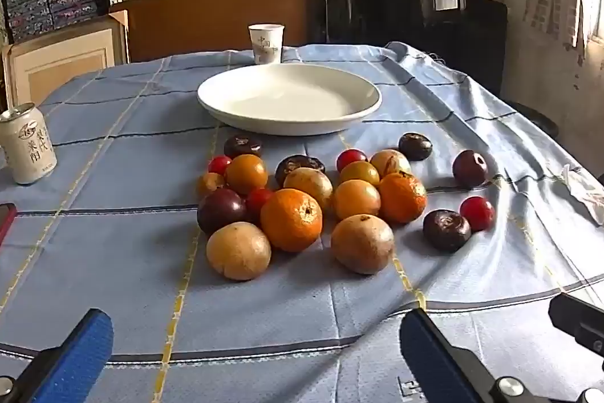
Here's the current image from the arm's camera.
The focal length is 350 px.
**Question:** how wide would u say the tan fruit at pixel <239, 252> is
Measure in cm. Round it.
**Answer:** 4 centimetres

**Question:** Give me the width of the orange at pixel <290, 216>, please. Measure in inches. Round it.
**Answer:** 2 inches

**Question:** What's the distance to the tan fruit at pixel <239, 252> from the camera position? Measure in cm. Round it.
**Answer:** 24 centimetres

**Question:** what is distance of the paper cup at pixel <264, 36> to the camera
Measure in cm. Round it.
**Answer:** 64 centimetres

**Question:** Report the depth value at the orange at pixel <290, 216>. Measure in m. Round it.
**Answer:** 0.25 metres

